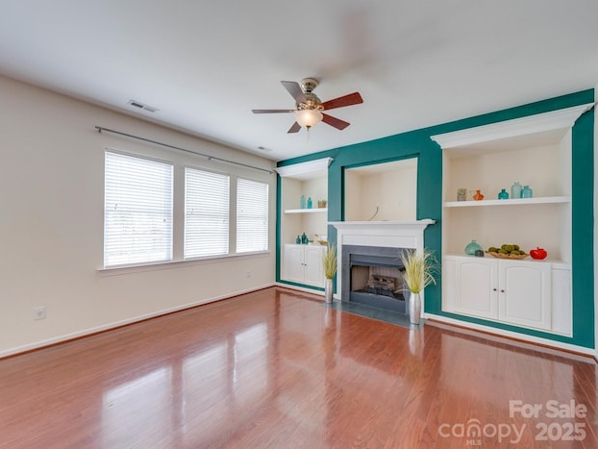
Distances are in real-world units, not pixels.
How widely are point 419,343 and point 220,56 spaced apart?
3.60m

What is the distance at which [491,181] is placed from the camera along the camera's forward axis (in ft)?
12.4

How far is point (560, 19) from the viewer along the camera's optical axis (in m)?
1.82

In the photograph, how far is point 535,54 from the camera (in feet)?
7.18

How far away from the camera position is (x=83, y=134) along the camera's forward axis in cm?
315

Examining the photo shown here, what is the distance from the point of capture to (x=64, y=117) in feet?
9.91

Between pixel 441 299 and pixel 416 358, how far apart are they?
1.30 meters

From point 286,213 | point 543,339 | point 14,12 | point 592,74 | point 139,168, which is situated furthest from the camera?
point 286,213

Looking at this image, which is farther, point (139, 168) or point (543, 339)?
point (139, 168)

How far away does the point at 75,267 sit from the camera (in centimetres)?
307

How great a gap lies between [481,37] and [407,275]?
9.15 ft

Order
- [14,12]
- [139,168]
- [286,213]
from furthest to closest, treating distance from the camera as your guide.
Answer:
[286,213] > [139,168] > [14,12]

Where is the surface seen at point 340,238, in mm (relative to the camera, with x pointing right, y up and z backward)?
(763, -264, -4735)

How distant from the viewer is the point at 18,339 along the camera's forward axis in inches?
106

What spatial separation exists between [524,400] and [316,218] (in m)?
4.41

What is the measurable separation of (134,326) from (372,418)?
3.18m

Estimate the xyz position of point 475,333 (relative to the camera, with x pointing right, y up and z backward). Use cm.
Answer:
(226, -139, -331)

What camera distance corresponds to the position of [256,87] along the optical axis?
275 centimetres

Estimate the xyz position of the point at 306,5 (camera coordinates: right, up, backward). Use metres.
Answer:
(0.05, 1.46, -1.74)

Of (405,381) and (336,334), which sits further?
(336,334)

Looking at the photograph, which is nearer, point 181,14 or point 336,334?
point 181,14

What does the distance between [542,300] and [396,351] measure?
181 centimetres

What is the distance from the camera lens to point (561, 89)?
274cm
